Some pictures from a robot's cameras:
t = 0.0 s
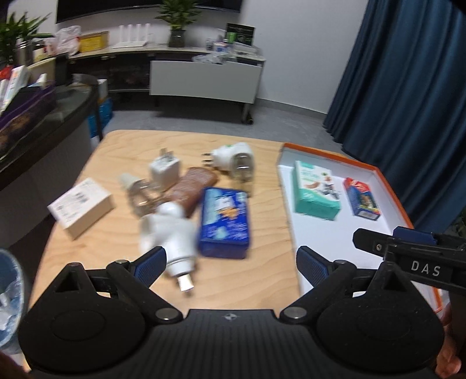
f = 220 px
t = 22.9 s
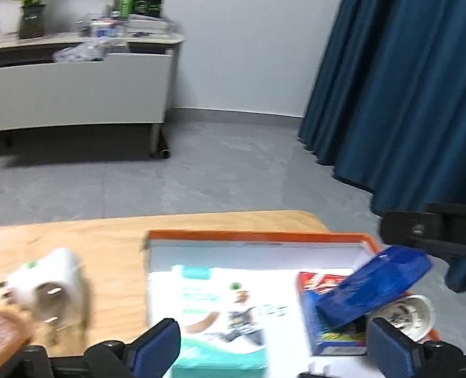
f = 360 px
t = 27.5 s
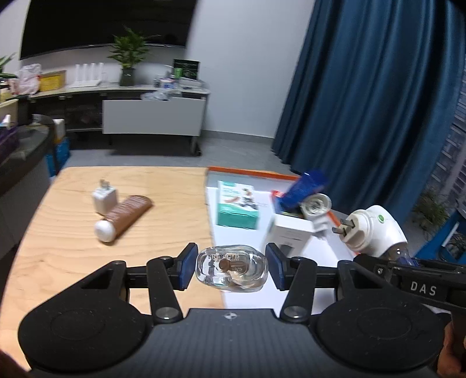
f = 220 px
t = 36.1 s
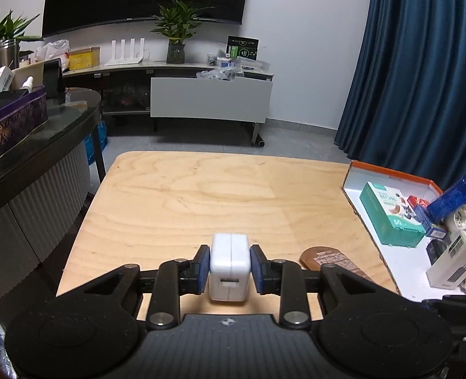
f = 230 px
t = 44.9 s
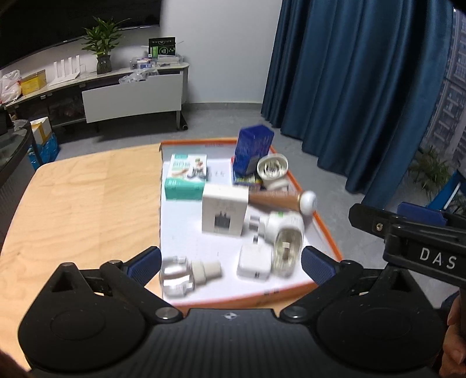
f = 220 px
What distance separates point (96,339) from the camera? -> Somewhere near 0.041 m.
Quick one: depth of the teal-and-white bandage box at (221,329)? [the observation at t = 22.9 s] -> Maybe 0.250 m.
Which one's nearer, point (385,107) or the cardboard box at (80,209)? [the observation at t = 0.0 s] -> Should be the cardboard box at (80,209).
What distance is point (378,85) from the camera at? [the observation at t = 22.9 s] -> The camera is 1.270 m from point (378,85).
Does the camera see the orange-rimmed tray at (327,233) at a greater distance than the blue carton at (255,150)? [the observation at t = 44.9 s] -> nope
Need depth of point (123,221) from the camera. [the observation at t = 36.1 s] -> It's 0.220 m away.
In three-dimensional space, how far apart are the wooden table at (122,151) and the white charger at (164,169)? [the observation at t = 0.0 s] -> Roughly 0.142 m in a straight line.
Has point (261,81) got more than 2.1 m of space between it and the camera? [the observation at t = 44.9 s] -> nope
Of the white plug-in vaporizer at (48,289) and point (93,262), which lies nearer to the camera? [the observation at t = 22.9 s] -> The white plug-in vaporizer at (48,289), it seems.
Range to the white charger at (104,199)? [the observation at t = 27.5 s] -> 0.307 m.
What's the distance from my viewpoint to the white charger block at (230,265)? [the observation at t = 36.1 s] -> It's about 0.129 m away.
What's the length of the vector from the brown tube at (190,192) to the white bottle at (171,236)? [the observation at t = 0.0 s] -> My estimate is 0.087 m.
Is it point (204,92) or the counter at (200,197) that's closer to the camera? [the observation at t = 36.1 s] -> The counter at (200,197) is in front.
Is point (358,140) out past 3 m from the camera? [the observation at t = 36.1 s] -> nope
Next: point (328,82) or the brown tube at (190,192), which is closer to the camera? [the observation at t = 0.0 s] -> The brown tube at (190,192) sits closer.
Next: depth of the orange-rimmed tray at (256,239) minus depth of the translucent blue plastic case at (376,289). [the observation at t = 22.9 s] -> Around 0.100 m deeper.
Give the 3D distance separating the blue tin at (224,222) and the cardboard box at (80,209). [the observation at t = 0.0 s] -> Roughly 0.184 m.
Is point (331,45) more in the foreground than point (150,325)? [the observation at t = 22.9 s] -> nope
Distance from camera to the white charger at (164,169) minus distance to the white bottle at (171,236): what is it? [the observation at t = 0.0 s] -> 0.081 m behind.
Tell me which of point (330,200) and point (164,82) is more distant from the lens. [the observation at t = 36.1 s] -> Looks like point (164,82).
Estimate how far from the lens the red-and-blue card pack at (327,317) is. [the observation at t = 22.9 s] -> 0.288 m or so.
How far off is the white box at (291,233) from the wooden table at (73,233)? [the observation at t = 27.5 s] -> Best guess: 0.332 m.
